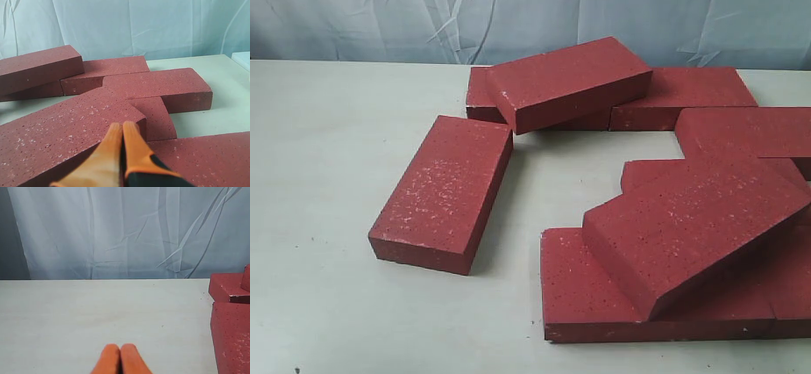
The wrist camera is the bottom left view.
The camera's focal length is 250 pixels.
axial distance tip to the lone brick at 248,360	17.6 centimeters
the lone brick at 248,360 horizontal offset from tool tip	Right 16.7 centimeters
